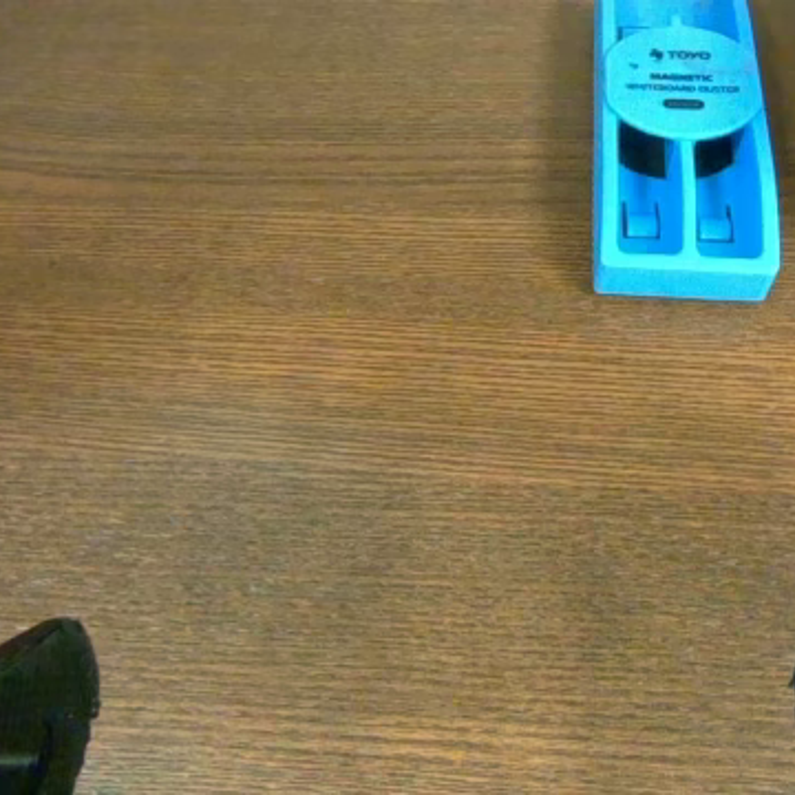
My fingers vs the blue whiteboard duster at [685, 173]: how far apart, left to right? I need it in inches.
2.8 inches right

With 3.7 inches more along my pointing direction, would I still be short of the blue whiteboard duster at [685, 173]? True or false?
true

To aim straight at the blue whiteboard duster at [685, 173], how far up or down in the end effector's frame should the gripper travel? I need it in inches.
1.5 inches up

